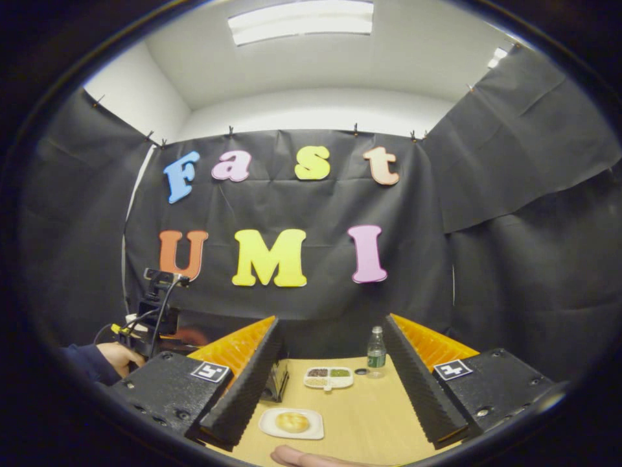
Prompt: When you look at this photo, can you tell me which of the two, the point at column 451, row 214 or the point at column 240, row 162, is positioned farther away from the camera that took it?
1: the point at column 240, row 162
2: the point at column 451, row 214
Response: 1

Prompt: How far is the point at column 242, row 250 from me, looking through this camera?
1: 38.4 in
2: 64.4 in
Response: 1

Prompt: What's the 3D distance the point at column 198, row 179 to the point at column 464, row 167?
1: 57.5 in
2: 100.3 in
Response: 1

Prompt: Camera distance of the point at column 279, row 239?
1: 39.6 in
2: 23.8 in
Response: 1

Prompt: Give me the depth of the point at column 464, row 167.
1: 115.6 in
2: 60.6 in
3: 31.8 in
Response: 3

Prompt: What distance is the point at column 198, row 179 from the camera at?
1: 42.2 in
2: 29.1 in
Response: 1

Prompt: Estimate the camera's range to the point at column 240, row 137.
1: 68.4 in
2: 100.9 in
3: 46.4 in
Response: 3

